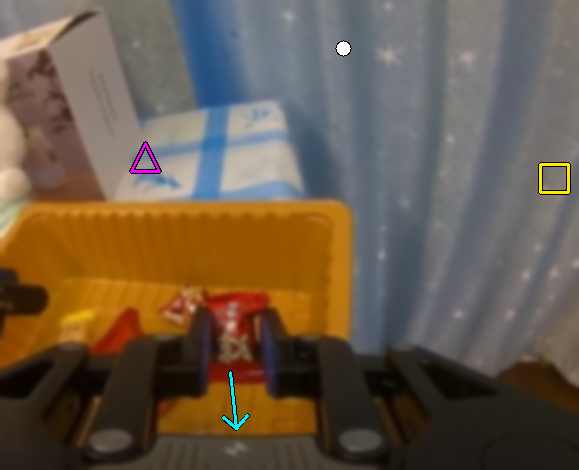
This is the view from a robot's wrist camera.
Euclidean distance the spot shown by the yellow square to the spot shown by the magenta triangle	23 in
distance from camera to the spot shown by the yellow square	22 in
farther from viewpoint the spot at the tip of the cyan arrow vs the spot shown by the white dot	the spot shown by the white dot
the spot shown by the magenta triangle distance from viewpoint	19 in
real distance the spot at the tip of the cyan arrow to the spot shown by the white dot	17 in
